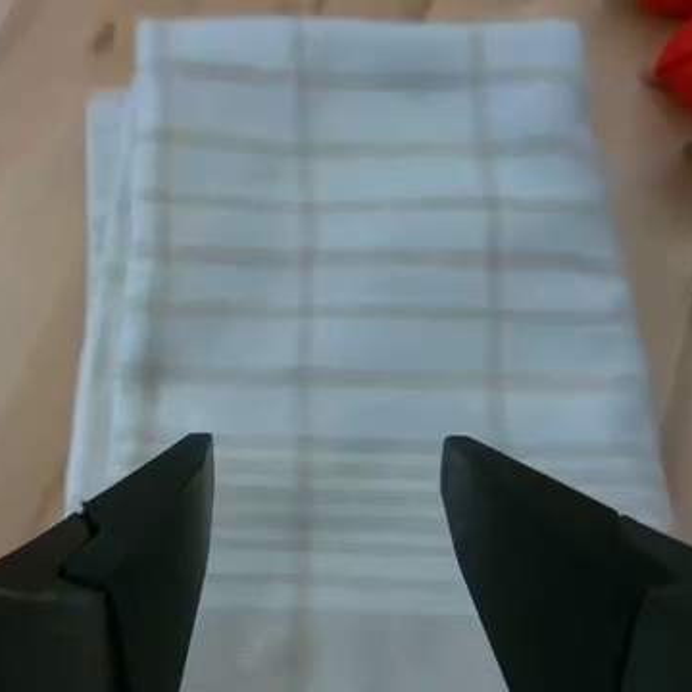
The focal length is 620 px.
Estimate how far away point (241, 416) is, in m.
0.196
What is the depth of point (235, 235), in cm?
20.8
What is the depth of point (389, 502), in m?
0.191
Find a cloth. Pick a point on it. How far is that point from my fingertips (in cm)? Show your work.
Where the fingertips would meet: at (330, 461), depth ≈ 11.0 cm
Cloth: at (358, 304), depth ≈ 20.5 cm
Forward = object depth - fingertip depth = 20.5 - 11.0 = 9.5 cm
Right of the fingertips ≈ 1.8 cm
Down from the fingertips ≈ -3.5 cm
Distance = √(forward² + right² + down²) = √(9.5² + 1.8² + (-3.5)²) = 10.3 cm
